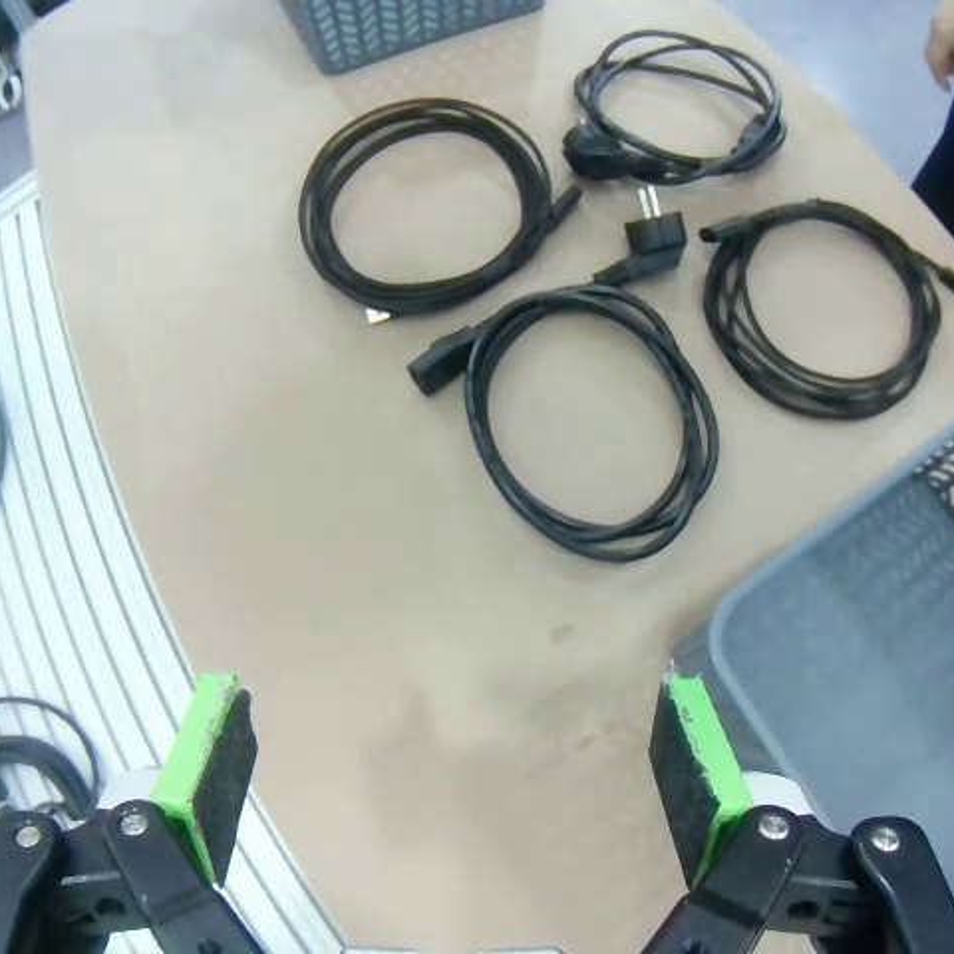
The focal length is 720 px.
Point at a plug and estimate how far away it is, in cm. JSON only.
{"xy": [656, 237], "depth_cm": 41.9}
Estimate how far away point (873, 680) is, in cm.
37.9
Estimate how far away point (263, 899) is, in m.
0.448
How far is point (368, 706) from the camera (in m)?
0.364
